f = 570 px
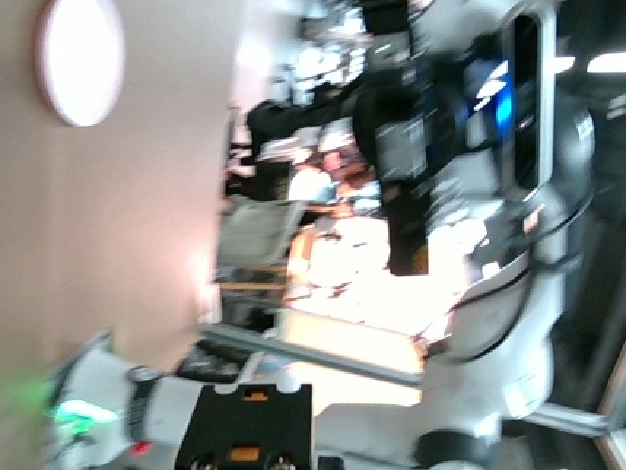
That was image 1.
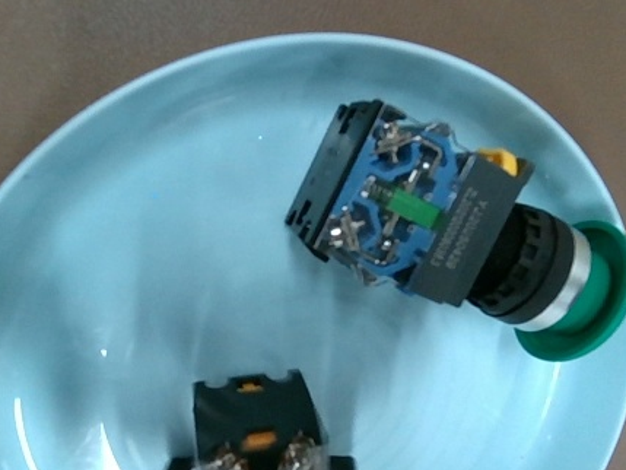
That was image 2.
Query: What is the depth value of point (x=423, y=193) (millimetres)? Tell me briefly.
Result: It's 121 millimetres away.
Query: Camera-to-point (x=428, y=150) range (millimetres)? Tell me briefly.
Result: Somewhere near 121 millimetres.
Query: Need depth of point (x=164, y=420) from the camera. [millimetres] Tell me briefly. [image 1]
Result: Around 884 millimetres.
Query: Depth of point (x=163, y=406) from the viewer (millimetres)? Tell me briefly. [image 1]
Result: Point (x=163, y=406) sits about 887 millimetres away.
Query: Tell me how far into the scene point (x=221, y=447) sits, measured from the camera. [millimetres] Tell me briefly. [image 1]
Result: Point (x=221, y=447) sits about 117 millimetres away.
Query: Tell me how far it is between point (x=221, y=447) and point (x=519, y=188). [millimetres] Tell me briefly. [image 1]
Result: That's roughly 262 millimetres.
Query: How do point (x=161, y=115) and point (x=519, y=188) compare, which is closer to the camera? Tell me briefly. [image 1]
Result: That's point (x=519, y=188).
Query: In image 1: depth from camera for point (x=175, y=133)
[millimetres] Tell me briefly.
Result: 1135 millimetres or so.
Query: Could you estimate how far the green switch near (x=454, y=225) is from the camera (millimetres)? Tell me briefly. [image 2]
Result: I'd estimate 122 millimetres.
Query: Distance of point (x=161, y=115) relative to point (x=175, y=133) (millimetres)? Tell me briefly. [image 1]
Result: Roughly 81 millimetres.
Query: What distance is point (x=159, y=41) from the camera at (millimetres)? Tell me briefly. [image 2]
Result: About 132 millimetres.
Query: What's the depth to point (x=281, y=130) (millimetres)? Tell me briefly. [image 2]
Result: Close to 139 millimetres.
